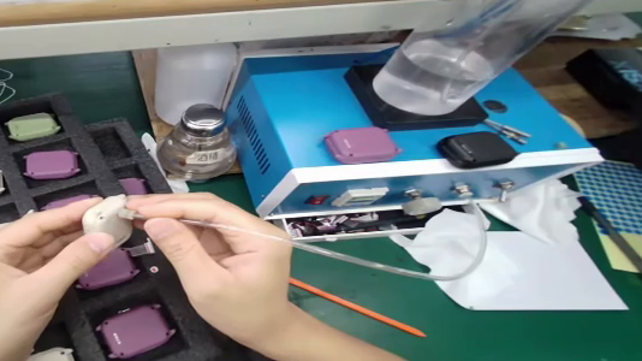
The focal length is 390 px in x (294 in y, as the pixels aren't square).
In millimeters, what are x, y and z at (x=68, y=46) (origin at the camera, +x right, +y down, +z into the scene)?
(-161, -122, 223)

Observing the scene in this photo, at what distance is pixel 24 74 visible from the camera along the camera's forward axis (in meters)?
0.437

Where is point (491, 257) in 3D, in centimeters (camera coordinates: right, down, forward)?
(15.3, 10.1, 48.7)

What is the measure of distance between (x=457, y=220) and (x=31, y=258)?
1.312ft

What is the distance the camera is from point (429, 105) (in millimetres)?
366

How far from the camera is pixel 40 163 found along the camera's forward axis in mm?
295

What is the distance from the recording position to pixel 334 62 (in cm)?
40.9

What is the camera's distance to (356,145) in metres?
0.326

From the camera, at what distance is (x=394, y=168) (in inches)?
13.40

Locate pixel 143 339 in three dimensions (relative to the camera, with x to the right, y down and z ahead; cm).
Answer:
(-11.7, 15.1, 25.1)

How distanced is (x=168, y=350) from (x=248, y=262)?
5.36 inches

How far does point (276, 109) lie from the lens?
344 mm

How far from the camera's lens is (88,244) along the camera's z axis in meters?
0.196

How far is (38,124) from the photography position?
0.317m
